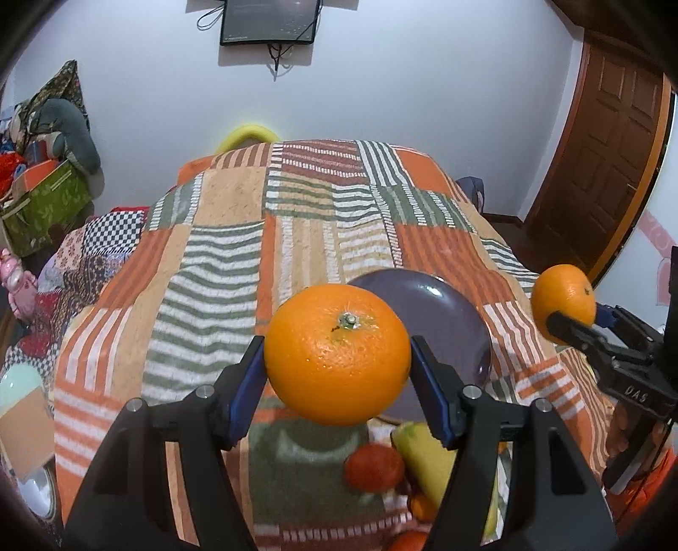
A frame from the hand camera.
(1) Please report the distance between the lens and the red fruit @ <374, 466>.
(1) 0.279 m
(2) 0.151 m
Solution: 2
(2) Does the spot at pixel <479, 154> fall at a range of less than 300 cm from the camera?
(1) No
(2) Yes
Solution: 2
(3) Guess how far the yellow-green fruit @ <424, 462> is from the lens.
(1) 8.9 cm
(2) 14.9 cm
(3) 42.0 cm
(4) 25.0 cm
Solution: 2
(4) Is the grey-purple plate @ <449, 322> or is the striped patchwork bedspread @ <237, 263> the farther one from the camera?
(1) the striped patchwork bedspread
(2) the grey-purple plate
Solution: 1
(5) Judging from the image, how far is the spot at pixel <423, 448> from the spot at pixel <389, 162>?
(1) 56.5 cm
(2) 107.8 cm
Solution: 1
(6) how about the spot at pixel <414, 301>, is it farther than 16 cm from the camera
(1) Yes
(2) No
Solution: 1
